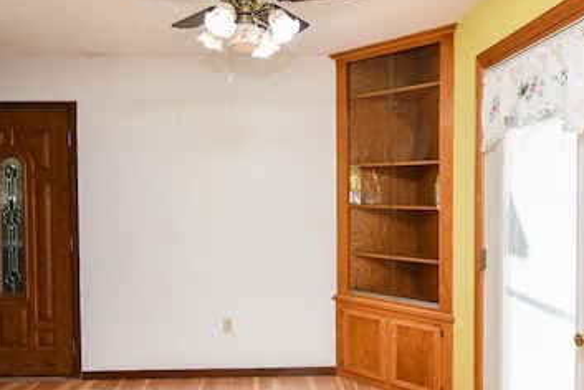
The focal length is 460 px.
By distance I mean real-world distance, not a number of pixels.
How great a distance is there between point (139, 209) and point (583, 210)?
2.86 meters

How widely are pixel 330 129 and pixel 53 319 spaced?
2594 millimetres

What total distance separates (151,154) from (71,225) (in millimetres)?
819

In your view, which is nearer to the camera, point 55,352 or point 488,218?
point 488,218

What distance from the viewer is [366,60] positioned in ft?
11.3

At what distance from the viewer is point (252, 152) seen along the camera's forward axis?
11.6ft

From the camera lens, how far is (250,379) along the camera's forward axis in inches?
137

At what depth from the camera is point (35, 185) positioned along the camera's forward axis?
3.50 m

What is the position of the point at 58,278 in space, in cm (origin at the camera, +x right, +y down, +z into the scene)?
(-181, 65, 352)

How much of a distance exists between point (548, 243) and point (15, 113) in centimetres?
363

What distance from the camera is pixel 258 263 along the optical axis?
3.55 metres

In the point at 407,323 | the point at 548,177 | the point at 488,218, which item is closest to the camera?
the point at 548,177

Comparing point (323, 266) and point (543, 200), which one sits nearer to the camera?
point (543, 200)

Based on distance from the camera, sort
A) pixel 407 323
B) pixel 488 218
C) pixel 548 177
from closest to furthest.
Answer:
pixel 548 177, pixel 488 218, pixel 407 323

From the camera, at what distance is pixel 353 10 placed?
264 cm

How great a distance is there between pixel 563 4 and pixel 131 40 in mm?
2506

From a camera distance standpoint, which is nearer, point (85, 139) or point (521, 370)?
point (521, 370)

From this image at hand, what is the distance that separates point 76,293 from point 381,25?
2.91 metres

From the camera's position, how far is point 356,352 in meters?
3.42

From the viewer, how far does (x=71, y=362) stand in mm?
3508

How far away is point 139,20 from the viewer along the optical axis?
273cm

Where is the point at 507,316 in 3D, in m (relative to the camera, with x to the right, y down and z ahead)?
(1.08, 0.62, 2.37)

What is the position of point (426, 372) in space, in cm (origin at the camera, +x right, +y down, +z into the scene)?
(88, 118, 307)
